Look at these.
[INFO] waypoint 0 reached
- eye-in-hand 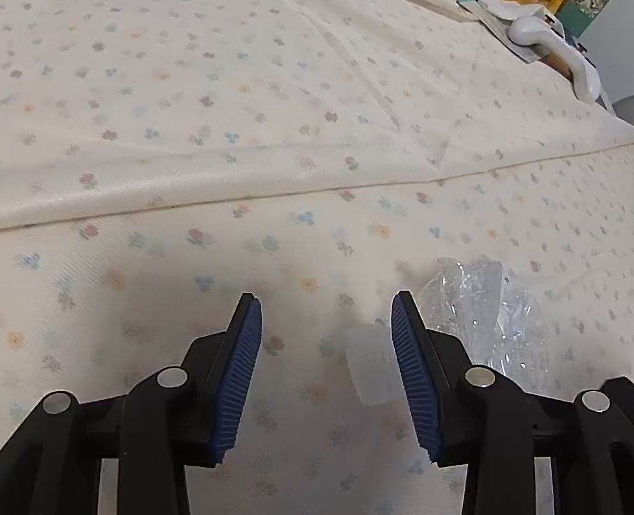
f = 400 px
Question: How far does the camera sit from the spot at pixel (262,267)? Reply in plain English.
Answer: 16.6 cm from the camera.

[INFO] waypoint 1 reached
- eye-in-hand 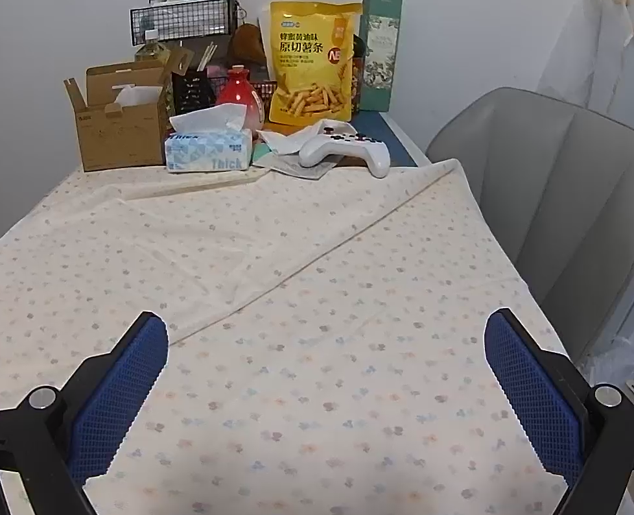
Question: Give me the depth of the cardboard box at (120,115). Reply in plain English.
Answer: Approximately 58.0 cm.

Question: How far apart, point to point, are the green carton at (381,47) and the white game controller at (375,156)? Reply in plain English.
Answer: Looks like 45.9 cm.

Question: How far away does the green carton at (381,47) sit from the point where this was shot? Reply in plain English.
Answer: I'd say 89.5 cm.

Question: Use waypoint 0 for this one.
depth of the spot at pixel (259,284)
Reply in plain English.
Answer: I'd estimate 16.2 cm.

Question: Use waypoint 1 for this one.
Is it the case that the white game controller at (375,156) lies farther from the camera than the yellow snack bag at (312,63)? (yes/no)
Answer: no

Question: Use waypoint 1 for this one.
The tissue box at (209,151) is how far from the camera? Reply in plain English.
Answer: Maybe 59.3 cm.

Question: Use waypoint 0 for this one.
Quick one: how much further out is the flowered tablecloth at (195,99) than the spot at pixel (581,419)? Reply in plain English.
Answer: The flowered tablecloth at (195,99) is farther by 13.0 cm.

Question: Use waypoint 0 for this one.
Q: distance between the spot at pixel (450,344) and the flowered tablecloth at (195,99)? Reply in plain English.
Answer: 17.5 cm

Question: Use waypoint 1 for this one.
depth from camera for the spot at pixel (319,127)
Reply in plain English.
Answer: Looks like 68.5 cm.

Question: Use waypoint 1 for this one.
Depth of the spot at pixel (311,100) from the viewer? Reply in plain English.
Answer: Approximately 81.9 cm.

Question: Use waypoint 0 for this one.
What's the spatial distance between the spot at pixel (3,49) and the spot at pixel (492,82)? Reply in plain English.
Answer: It comes to 38.1 cm.

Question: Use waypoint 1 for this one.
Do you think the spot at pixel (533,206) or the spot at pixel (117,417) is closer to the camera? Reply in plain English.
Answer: The spot at pixel (117,417) is in front.

